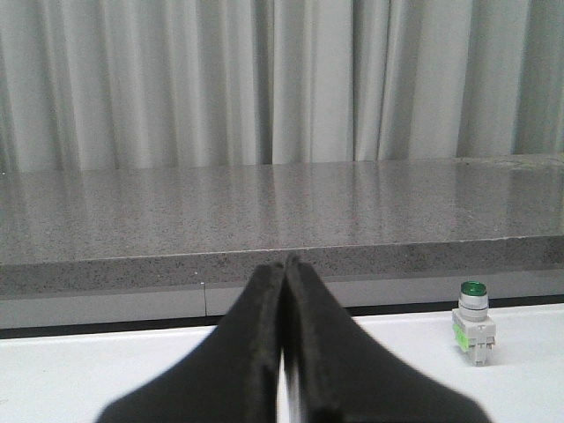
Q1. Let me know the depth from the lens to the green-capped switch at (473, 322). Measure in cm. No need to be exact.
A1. about 44 centimeters

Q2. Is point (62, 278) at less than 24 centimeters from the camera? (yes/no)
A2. no

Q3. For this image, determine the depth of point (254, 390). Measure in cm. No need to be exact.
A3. about 6 centimeters

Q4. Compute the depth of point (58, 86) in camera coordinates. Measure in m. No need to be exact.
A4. about 1.10 meters

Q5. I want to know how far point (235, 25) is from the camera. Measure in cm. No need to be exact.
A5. about 107 centimeters

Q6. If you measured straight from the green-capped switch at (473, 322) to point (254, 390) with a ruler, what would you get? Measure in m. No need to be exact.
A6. about 0.44 meters

